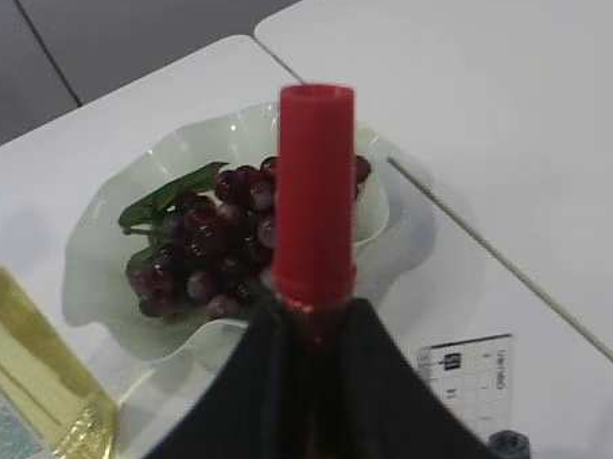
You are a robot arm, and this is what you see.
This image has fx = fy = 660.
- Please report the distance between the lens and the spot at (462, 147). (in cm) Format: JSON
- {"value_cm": 48.6}
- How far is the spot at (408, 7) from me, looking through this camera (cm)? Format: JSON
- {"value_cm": 67.3}
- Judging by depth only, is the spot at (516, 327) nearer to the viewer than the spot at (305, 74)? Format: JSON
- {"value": true}
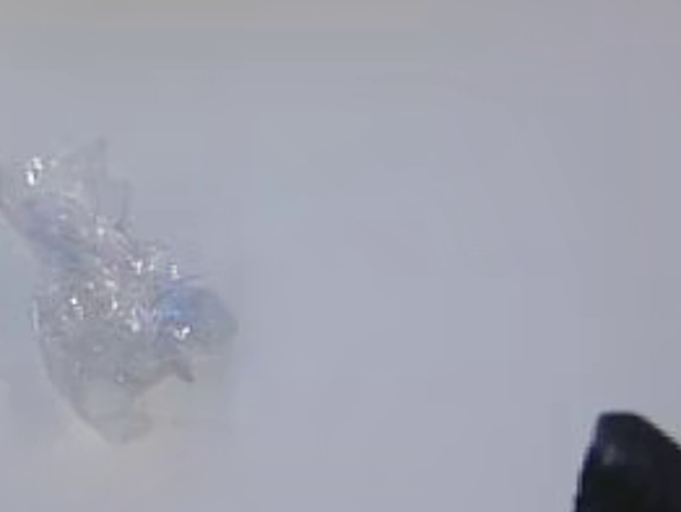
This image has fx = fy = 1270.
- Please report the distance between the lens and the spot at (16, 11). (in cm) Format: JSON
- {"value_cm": 45.9}
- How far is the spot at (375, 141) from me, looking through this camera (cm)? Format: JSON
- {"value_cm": 42.6}
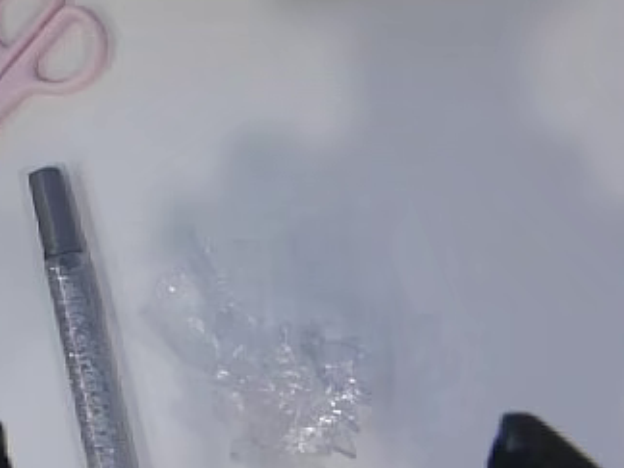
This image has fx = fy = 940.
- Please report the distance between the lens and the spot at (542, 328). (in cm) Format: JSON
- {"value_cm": 31.4}
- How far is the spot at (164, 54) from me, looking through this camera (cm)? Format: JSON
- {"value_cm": 34.5}
